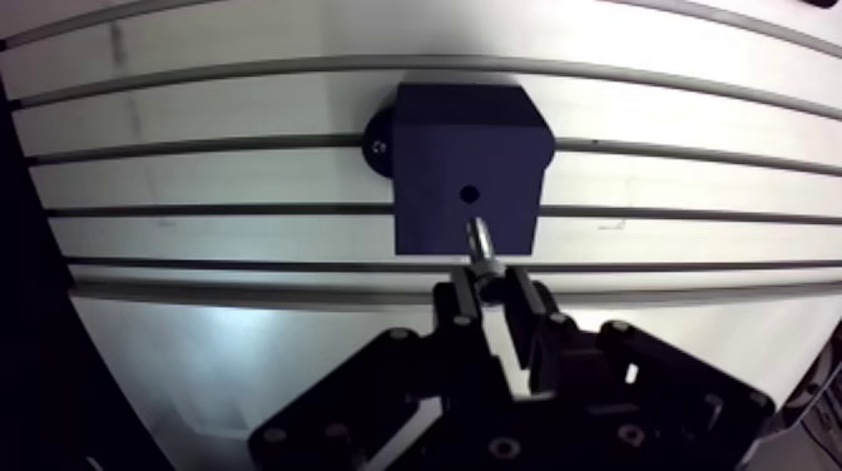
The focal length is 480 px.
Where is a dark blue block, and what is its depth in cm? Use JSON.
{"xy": [471, 137], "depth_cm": 21.8}
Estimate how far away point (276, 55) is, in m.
0.26
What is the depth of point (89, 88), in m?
0.28
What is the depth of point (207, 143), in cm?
30.2
